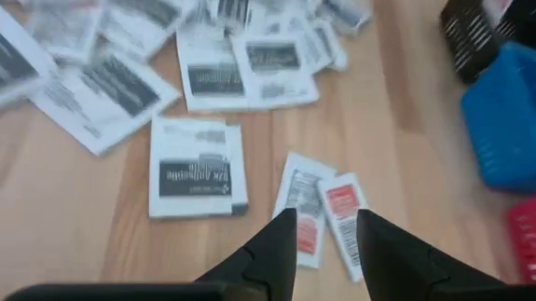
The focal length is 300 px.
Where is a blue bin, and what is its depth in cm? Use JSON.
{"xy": [529, 102], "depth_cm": 21.5}
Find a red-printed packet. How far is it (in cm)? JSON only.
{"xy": [340, 191], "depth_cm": 19.5}
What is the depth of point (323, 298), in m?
0.16
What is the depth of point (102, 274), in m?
0.13
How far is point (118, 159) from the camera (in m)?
0.15
